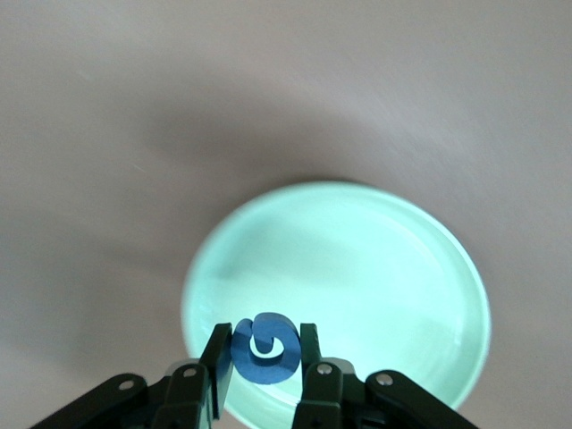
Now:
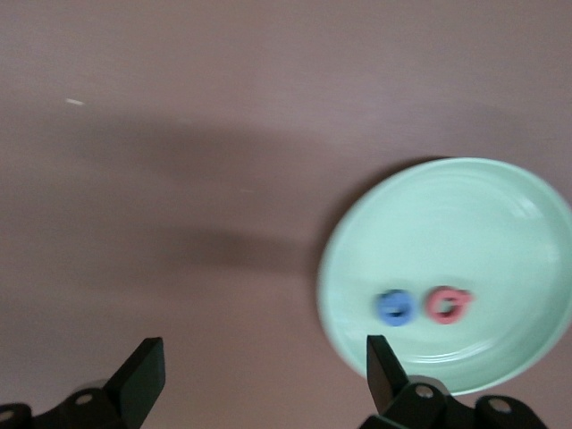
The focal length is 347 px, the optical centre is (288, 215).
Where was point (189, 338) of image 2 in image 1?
[50, 307]
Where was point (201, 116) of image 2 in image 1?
[95, 68]
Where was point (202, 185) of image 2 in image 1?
[85, 145]
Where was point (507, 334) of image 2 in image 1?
hidden
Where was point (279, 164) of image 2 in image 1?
[170, 141]
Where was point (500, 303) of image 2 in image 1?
[391, 363]
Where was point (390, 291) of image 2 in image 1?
[266, 316]
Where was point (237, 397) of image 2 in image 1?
[90, 384]
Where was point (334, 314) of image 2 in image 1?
[197, 324]
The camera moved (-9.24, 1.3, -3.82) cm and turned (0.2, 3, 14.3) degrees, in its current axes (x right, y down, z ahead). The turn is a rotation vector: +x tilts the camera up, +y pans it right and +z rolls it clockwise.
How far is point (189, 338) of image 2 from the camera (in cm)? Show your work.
Same point in image 1: (50, 307)
Lens distortion: small
With the camera's turn undone = (50, 307) rotated by (-0.2, -3, -14.3) degrees = (54, 372)
Disparity in x = 54 - 189 = -135 px
Pixels from centre = 54 - 288 = -234 px
Depth = (focal length * move right - pixels from centre * move ahead) / disparity = (347 * (-9.24) - (-234) * (-3.82)) / (-135) = (-3206.28 - 893.88) / (-135) = -4100.16 / (-135) = 30.4 cm
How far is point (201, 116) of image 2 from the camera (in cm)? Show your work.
Same point in image 1: (95, 68)
Lens distortion: small
With the camera's turn undone = (95, 68) rotated by (-0.2, -3, -14.3) degrees = (39, 121)
Disparity in x = 39 - 201 = -162 px
Pixels from centre = 39 - 288 = -249 px
Depth = (focal length * move right - pixels from centre * move ahead) / disparity = (347 * (-9.24) - (-249) * (-3.82)) / (-162) = (-3206.28 - 951.18) / (-162) = -4157.46 / (-162) = 25.7 cm
